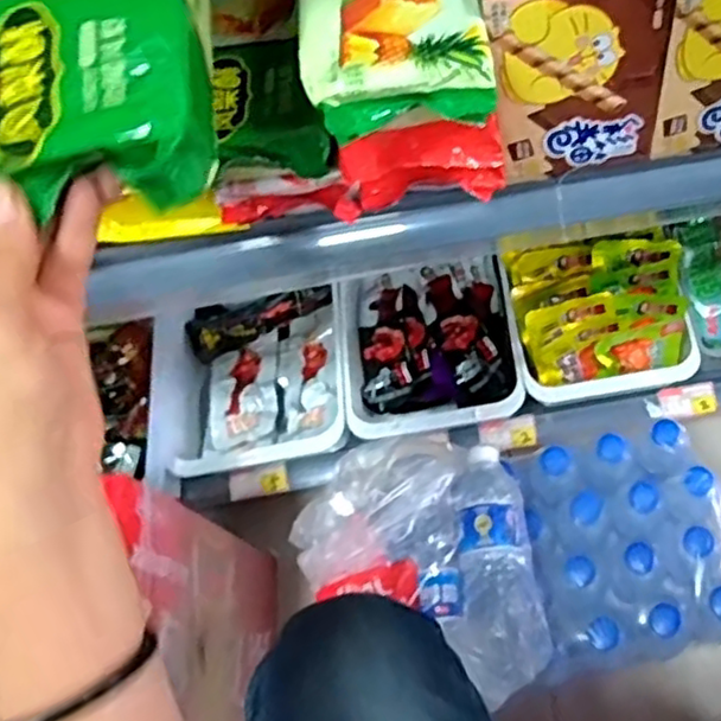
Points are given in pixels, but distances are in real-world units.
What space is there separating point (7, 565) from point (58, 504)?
2.6cm

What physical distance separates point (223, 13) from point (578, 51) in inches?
9.33

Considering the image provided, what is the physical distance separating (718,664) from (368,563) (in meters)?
0.47

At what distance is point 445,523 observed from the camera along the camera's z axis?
2.399ft

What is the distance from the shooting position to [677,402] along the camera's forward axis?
33.78 inches

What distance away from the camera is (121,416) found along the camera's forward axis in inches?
38.15

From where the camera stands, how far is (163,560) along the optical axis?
2.446ft

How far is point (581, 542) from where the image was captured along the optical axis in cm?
80.5

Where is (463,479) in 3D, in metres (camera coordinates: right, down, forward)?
(0.111, 0.121, 0.756)

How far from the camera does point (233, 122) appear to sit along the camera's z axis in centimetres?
46.0

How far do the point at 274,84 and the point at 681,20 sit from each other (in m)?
0.24

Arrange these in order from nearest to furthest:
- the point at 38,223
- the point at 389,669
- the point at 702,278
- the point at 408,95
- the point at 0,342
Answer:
1. the point at 0,342
2. the point at 38,223
3. the point at 408,95
4. the point at 389,669
5. the point at 702,278

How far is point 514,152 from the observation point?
19.00 inches

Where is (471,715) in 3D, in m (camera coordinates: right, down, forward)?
(0.082, 0.244, 0.517)

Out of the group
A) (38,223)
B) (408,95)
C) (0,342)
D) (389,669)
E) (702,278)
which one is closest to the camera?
(0,342)

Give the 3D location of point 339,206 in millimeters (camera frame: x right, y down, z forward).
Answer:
(-8, -102, 504)

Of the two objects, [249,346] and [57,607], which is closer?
[57,607]

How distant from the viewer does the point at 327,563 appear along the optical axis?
697 mm

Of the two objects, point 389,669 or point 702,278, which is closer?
point 389,669

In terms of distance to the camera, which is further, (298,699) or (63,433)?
(298,699)

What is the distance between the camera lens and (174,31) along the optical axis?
1.056 feet

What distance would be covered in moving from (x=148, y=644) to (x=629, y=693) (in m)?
0.69

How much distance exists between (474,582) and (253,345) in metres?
0.47
